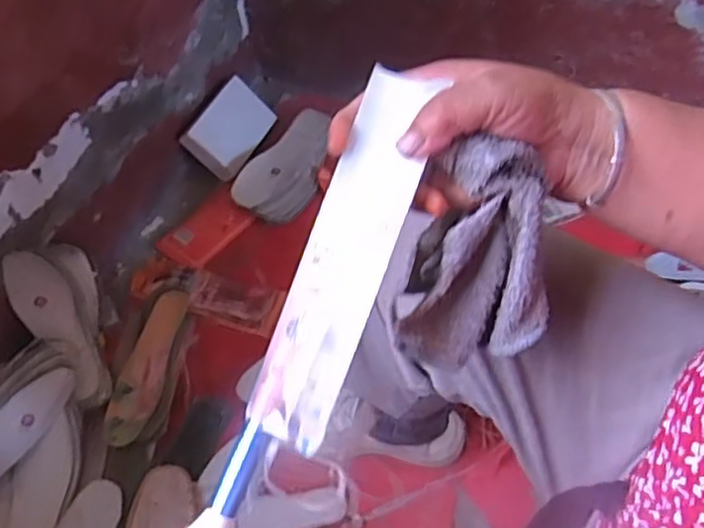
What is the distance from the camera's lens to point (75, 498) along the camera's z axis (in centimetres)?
82.3

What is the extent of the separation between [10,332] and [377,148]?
70.8 cm

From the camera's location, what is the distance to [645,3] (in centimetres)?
88.2

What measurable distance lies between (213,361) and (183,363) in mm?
39

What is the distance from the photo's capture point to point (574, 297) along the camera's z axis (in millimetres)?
463

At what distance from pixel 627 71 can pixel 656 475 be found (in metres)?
0.758

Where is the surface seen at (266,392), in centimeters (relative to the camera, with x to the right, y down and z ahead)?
(-4.1, 6.2, 33.7)

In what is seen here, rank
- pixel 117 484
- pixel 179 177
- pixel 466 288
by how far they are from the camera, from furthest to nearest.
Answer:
pixel 179 177
pixel 117 484
pixel 466 288

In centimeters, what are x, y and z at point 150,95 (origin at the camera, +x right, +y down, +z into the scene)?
(-29.8, -24.9, 101.6)

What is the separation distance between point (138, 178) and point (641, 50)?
0.763 m

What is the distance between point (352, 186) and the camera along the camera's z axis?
35.4 cm

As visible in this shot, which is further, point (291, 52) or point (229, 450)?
point (291, 52)

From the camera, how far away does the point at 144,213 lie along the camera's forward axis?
1096 mm

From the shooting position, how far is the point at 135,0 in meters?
0.936

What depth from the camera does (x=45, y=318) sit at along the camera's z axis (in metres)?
0.897

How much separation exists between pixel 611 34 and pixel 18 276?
33.04 inches

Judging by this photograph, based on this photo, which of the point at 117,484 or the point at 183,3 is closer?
the point at 117,484

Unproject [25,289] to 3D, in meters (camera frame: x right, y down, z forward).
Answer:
(-0.413, 0.032, 0.878)

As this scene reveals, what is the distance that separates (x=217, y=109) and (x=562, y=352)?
0.800m

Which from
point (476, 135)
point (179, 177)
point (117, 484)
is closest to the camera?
point (476, 135)

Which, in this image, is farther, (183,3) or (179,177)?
(179,177)

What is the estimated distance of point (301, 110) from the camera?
48.50 inches

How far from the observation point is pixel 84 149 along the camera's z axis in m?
0.919
